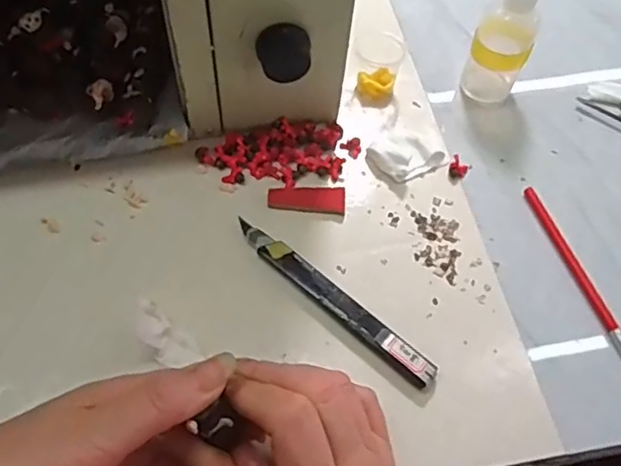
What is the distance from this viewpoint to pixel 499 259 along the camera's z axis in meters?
0.375

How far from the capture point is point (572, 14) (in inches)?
18.75

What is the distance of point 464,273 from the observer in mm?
368

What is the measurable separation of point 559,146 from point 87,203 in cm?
32.1

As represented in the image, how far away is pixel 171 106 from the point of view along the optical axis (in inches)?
15.73

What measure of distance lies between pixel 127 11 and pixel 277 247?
0.205 meters

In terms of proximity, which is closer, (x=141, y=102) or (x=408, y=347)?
(x=408, y=347)

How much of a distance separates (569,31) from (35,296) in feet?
1.406

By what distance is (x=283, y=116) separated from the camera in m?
0.408

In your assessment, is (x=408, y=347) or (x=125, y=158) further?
(x=125, y=158)

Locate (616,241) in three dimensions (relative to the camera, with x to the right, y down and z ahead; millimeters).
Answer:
(195, 5, 390)

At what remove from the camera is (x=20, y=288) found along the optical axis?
35.1 centimetres

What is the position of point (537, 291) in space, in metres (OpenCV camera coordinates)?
(0.135, 0.034, 0.365)

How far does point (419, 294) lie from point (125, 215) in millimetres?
189

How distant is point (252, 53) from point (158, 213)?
0.116 meters

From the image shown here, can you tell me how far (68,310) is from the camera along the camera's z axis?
0.345 meters

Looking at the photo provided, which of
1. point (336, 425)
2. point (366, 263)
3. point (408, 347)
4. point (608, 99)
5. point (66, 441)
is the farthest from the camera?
point (608, 99)

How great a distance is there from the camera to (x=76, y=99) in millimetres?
399

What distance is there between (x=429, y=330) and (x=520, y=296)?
6.1cm

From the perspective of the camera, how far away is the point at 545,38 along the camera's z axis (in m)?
0.460

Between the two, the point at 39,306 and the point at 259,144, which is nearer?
the point at 39,306

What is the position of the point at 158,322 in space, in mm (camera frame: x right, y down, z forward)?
(-85, 49, 331)

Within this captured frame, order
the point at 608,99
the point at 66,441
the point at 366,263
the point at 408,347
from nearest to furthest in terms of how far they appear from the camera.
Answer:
1. the point at 66,441
2. the point at 408,347
3. the point at 366,263
4. the point at 608,99
